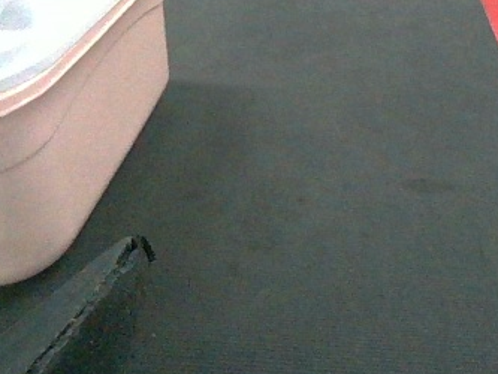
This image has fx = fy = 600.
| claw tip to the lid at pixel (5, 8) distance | 31 centimeters |
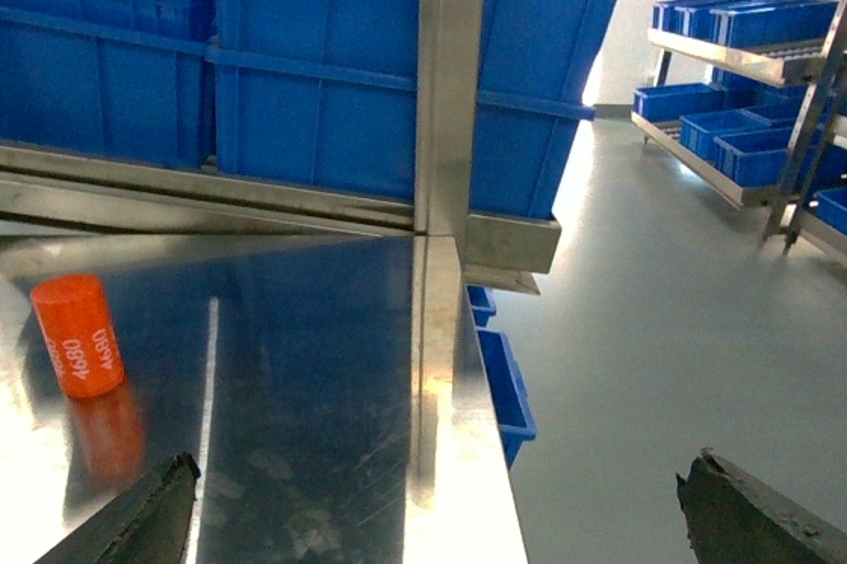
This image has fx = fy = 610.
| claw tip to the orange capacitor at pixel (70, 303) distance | 39 centimeters |
